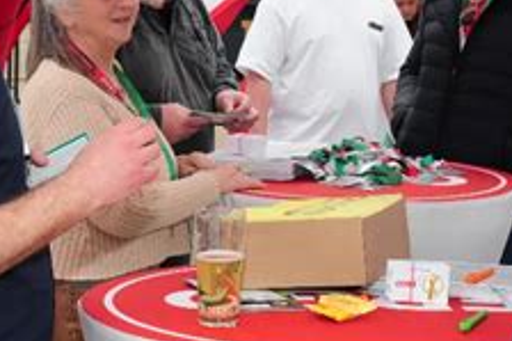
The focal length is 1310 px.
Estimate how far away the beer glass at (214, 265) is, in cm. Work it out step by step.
Opposite edges: (218, 204), (218, 327)
True size ~ 21.3 cm
Size in pixels = 327 - 204 = 123 px
Distance from the camera = focal length * true size / size in pixels = 1310 * 21.3 / 123 = 226.9 cm
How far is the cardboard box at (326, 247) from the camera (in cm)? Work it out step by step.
Opposite edges: (243, 247), (410, 239)
True size ~ 31.8 cm
Size in pixels = sqrt((410 - 243)**2 + (247 - 239)**2) = 167 px
Distance from the camera = focal length * true size / size in pixels = 1310 * 31.8 / 167 = 249.4 cm
